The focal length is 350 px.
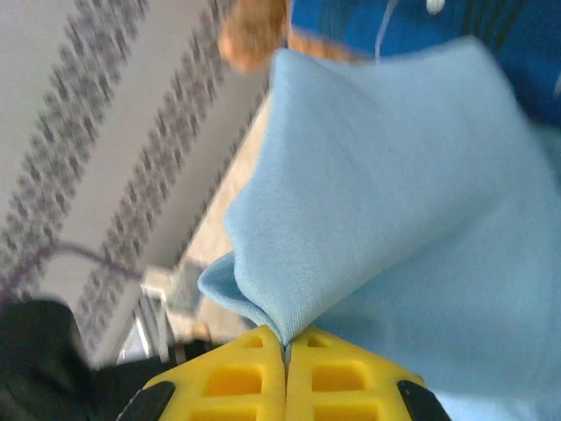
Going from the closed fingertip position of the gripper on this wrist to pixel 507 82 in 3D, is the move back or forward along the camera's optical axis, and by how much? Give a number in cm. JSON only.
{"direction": "forward", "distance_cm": 10.1}

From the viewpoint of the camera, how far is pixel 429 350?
0.461 ft

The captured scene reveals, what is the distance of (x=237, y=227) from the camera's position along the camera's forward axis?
97mm

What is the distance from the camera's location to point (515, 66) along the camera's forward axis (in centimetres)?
18.6

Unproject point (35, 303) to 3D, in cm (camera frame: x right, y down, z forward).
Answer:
(-15.4, 5.6, 21.5)

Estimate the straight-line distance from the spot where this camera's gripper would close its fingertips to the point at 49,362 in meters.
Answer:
0.17

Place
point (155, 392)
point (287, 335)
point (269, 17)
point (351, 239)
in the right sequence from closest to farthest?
1. point (155, 392)
2. point (287, 335)
3. point (351, 239)
4. point (269, 17)

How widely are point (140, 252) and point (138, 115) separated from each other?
0.803ft

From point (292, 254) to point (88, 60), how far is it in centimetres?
44.9

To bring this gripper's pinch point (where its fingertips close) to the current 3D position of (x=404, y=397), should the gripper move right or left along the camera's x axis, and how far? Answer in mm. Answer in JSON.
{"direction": "right", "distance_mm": 21}

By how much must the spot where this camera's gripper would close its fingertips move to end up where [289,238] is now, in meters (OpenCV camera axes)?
(0.002, -0.029, 0.004)

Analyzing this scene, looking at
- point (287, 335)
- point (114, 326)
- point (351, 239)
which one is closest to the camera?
point (287, 335)

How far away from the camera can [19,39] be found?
0.38m

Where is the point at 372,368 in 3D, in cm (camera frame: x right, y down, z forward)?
(1.8, 3.1, 6.8)

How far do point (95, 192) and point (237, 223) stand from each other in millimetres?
489

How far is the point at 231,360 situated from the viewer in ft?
0.24

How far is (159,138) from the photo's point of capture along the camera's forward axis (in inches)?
20.31

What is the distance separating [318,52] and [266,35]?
0.223 feet

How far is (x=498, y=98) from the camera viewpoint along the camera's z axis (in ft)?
0.57

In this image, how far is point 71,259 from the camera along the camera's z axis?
21.42 inches

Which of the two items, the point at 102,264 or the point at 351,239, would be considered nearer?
the point at 351,239

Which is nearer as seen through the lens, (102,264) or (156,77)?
(156,77)

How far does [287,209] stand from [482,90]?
0.14 meters

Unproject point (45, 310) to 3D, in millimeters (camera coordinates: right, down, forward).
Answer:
(-146, 60, 211)

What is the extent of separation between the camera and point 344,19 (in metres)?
0.28

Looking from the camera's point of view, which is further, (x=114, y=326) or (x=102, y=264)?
(x=114, y=326)

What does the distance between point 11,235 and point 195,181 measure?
270 millimetres
